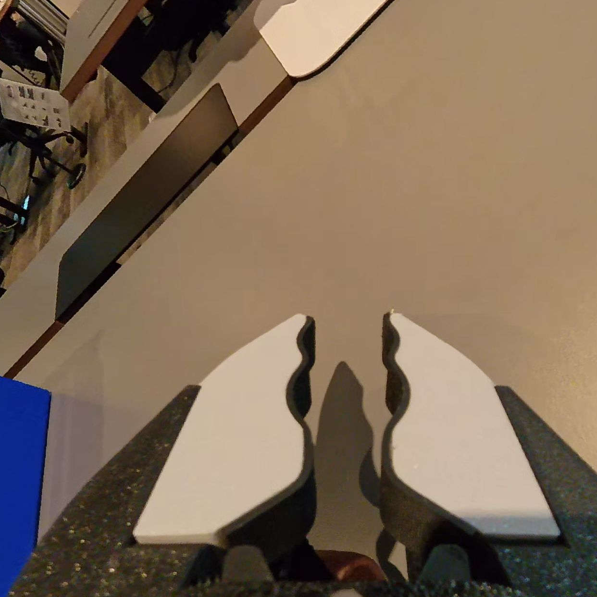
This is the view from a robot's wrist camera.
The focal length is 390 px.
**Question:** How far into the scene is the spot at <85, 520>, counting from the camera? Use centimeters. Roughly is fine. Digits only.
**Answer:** 7

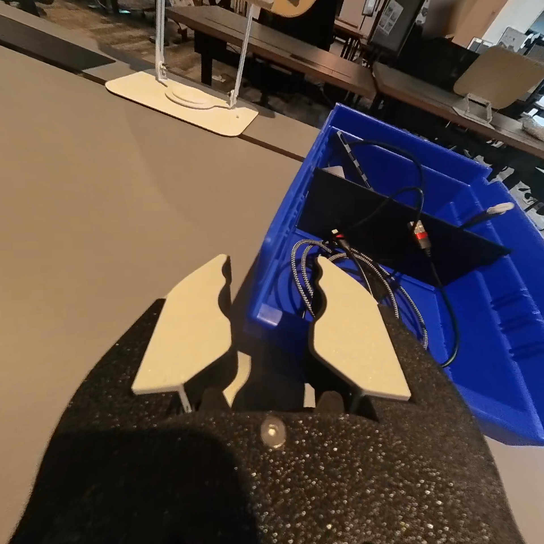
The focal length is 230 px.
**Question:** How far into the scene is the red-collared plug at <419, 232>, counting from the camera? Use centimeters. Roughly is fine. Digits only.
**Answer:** 21

